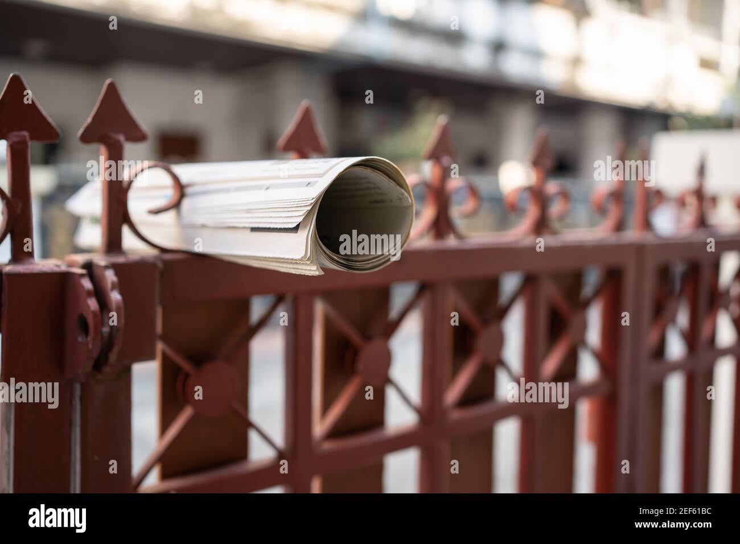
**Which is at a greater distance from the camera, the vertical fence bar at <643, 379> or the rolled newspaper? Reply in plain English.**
The more distant is the vertical fence bar.

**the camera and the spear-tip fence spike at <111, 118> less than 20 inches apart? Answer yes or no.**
No

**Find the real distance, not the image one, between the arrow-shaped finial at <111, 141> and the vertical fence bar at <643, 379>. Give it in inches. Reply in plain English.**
It comes to 35.3 inches.

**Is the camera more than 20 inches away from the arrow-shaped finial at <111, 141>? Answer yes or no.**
Yes

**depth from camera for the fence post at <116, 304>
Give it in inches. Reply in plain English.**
About 35.7 inches.

